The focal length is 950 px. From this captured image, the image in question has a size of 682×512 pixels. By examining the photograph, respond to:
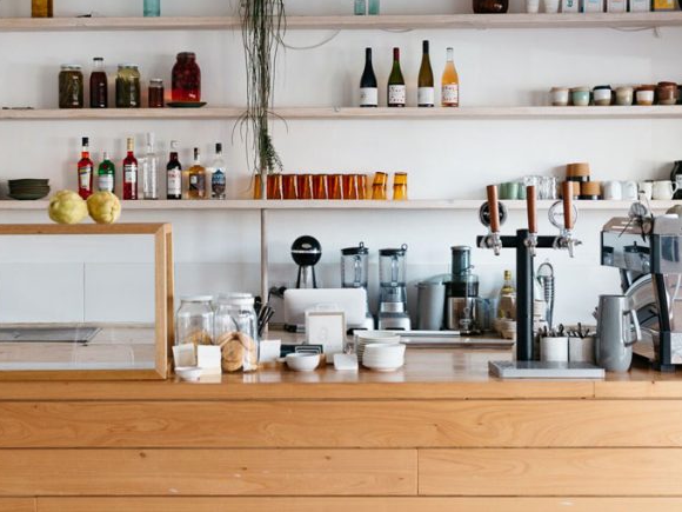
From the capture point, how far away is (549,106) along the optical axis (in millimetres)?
4329

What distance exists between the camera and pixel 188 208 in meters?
4.39

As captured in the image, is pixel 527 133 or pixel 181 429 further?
pixel 527 133

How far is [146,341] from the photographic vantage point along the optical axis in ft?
8.12

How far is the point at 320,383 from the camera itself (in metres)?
2.40

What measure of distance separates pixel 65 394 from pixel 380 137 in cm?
247

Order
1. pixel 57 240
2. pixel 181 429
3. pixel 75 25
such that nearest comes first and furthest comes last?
pixel 181 429 < pixel 57 240 < pixel 75 25

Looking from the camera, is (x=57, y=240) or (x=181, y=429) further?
(x=57, y=240)

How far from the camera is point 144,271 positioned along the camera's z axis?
2465 millimetres

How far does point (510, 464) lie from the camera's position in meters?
2.43

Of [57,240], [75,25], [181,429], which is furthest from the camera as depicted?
[75,25]

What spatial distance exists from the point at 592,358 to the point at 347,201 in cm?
181

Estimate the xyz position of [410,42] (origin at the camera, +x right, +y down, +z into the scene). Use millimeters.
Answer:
(325, -996, 4436)

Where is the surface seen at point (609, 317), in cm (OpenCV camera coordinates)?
(70, 16, 255)

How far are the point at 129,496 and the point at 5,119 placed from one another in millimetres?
2409

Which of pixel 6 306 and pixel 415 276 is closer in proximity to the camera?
pixel 6 306

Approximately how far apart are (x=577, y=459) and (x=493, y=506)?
0.24m

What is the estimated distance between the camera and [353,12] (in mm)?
4385

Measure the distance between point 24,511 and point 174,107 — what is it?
230 centimetres

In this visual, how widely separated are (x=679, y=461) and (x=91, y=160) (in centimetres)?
295

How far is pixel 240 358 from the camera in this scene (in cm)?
252

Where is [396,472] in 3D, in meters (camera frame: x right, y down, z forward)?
(0.14, 0.54, 2.41)

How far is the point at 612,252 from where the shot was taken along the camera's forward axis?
282 cm
